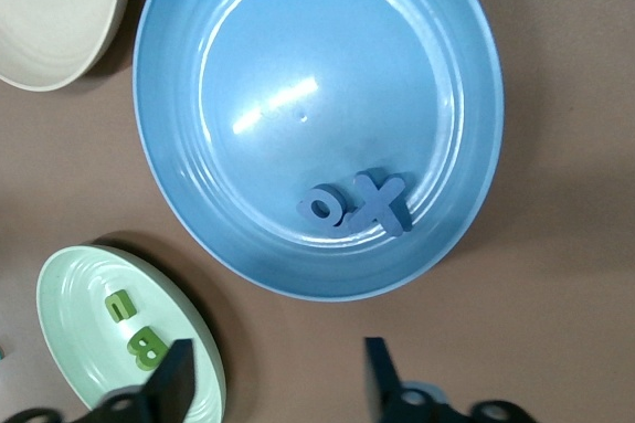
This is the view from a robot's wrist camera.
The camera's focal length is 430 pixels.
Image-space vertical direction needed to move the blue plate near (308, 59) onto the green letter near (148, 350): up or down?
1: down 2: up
1: down
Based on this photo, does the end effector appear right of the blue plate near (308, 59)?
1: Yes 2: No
2: No
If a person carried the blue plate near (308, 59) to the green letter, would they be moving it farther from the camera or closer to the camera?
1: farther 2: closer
1: farther
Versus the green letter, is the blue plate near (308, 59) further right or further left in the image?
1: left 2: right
2: right
